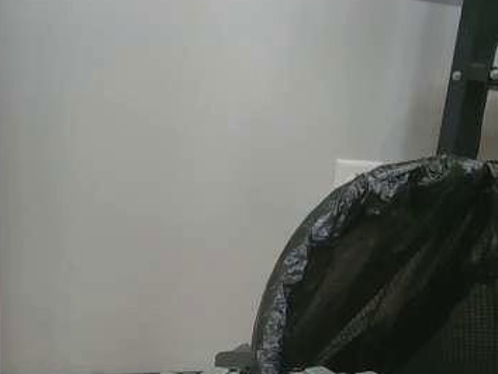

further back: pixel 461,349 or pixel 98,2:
Pixel 98,2.
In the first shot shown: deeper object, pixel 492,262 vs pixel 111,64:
Pixel 111,64.
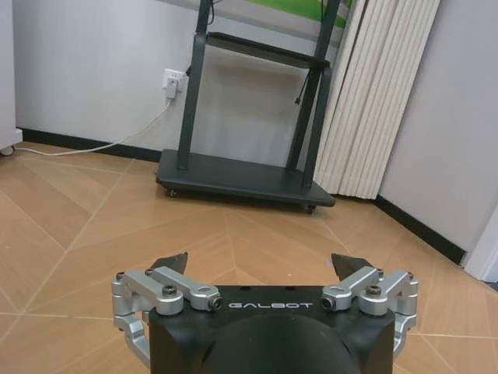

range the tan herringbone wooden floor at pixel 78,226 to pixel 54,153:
0.687 metres.
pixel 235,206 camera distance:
1.176 metres.
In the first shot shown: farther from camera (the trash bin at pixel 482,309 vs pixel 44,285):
Pixel 44,285.
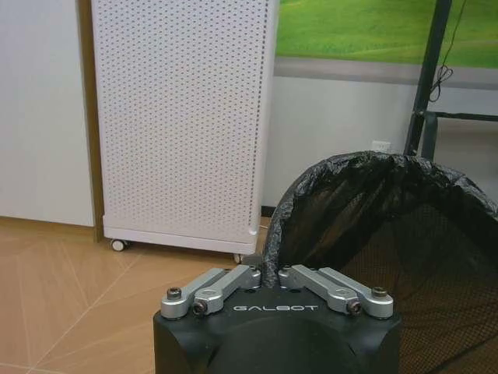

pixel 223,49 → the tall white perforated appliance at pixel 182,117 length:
0.240 metres.
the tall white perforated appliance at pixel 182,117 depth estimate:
0.987 metres.
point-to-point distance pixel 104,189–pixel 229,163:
0.472 metres.
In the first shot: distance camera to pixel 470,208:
0.263 metres.
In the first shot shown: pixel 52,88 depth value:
0.783 metres.
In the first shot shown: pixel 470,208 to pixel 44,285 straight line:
0.720 metres.
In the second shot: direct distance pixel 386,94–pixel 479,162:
0.504 metres.
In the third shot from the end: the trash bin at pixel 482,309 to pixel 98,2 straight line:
0.677 metres.
